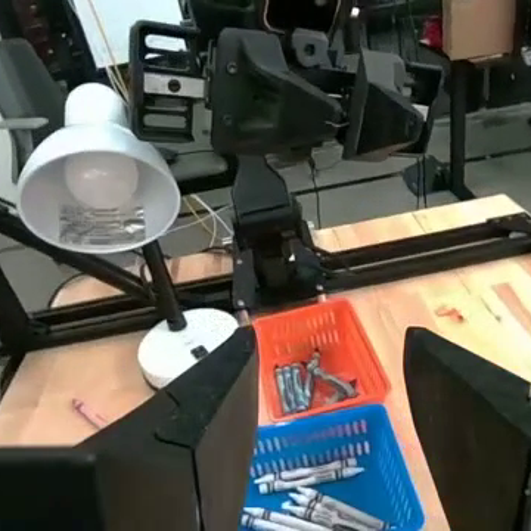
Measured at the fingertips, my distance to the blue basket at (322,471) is 35 cm.
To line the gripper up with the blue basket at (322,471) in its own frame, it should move 1 cm to the right and 26 cm down.
